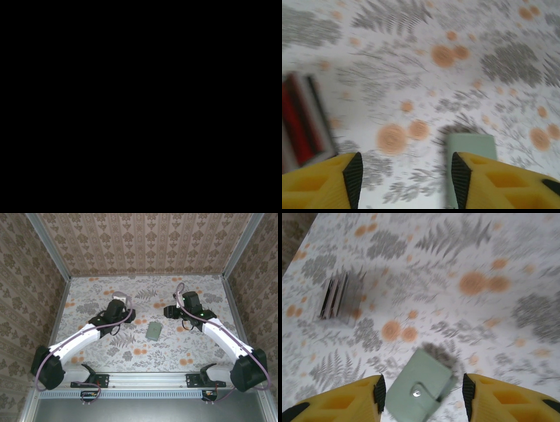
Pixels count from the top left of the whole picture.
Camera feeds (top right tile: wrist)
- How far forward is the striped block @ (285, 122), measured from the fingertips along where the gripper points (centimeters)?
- 8 centimeters
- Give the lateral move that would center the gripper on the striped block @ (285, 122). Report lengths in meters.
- left: 0.12 meters
